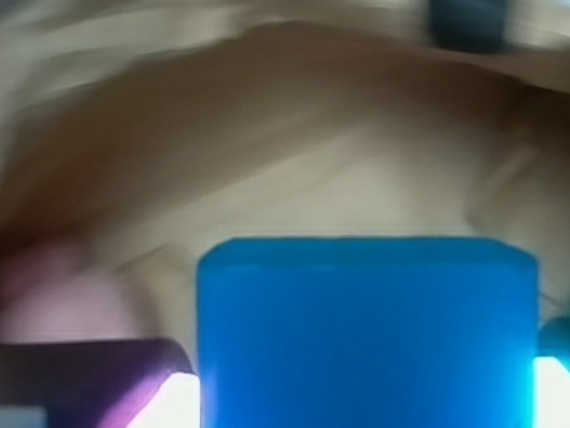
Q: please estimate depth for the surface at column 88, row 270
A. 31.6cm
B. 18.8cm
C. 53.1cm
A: B
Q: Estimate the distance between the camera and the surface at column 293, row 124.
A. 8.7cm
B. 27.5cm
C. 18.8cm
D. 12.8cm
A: C
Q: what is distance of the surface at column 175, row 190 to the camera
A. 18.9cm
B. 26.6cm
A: A
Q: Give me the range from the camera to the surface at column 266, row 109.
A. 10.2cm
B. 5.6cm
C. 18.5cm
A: C
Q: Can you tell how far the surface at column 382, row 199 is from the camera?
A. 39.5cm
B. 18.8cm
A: B
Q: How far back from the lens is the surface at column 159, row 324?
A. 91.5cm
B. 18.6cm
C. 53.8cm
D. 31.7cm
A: B
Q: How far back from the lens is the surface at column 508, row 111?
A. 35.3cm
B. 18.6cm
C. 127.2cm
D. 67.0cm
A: B
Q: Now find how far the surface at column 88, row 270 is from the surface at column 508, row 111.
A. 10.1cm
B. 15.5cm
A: B
